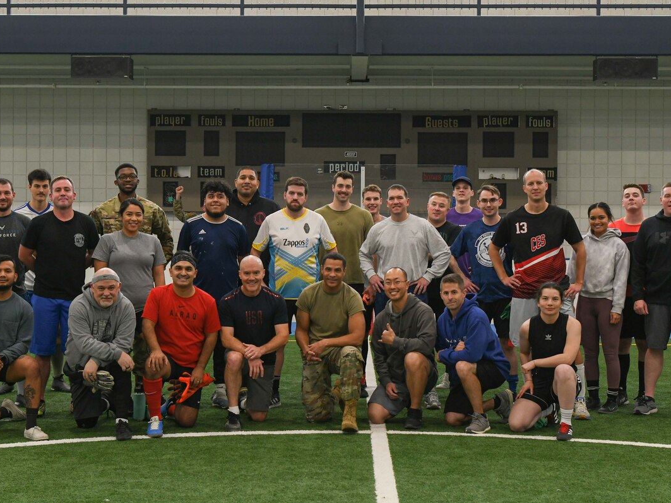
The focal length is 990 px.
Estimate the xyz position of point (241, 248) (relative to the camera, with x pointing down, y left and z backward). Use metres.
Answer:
(-0.02, 0.77, -8.09)

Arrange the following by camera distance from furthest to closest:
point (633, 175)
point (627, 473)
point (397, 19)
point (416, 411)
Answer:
point (633, 175) > point (397, 19) > point (416, 411) > point (627, 473)

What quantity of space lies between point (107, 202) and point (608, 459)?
4.47 m

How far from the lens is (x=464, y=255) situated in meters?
8.81

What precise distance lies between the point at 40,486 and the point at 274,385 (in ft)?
8.68

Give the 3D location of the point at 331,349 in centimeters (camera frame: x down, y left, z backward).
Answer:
(73, 3, -736)

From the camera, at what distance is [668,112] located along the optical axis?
15.7m

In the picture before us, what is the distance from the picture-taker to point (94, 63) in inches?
536

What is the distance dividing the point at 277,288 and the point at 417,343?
4.44ft

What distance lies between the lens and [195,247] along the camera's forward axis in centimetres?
800

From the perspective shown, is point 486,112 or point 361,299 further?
point 486,112

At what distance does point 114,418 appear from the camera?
25.0 feet

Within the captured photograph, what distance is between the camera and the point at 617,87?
15.5m

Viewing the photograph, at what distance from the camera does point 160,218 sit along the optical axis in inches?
320

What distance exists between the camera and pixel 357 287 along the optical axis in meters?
8.40

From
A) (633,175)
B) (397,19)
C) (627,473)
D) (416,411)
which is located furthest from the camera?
(633,175)

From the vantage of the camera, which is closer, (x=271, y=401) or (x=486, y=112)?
(x=271, y=401)

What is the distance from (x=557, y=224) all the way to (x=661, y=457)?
1969 millimetres

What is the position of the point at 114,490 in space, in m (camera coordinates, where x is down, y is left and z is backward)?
(1.33, 1.23, -5.49)

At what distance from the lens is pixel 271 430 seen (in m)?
7.18

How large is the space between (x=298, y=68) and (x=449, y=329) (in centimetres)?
874

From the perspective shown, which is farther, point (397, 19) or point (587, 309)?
point (397, 19)

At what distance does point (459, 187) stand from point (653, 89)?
7.31 metres
